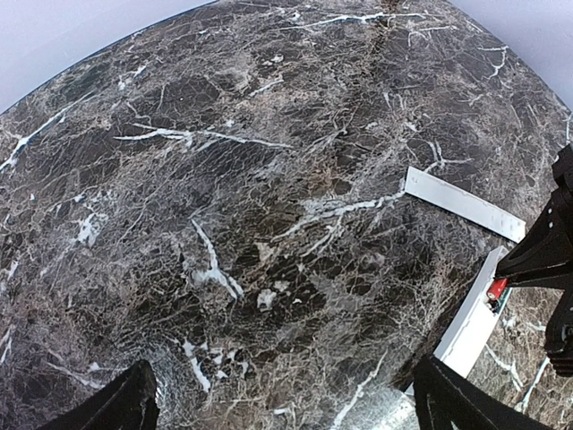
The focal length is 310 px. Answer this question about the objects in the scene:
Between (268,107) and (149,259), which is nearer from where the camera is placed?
(149,259)

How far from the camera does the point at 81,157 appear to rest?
0.252 m

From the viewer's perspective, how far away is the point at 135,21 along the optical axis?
1.126 feet

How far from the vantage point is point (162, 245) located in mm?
225

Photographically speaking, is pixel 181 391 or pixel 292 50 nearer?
pixel 181 391

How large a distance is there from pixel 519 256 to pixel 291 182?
0.191 metres

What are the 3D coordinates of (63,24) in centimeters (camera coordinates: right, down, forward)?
(-27.8, -24.7, 27.3)

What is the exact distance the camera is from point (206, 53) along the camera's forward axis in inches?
12.37

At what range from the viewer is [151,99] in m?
0.282

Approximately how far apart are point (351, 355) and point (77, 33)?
47.9cm

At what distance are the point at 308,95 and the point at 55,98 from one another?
30.0cm

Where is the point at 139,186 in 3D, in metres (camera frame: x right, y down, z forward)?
(-0.119, -0.025, 0.243)

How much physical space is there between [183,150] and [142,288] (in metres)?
0.123

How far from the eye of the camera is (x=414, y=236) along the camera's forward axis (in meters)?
0.241

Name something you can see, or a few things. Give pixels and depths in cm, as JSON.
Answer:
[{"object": "remote", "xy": [474, 324], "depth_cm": 19.0}, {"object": "red battery", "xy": [498, 289], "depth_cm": 19.7}]

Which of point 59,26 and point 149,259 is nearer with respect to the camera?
point 149,259

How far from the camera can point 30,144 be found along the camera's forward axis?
255 mm

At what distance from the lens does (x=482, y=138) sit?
294 mm
